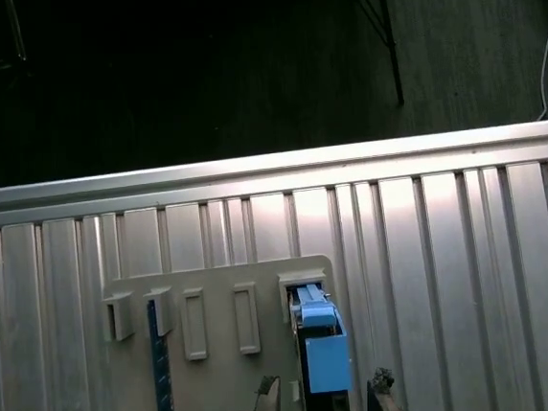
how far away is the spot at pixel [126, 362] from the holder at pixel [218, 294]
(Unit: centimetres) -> 10.1 centimetres
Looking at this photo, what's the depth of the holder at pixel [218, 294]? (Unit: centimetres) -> 33.2 centimetres
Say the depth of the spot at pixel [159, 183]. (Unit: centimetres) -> 34.5 centimetres
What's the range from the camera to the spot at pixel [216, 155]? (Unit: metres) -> 1.131 metres
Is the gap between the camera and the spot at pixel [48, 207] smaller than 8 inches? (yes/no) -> No
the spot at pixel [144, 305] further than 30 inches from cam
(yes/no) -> No
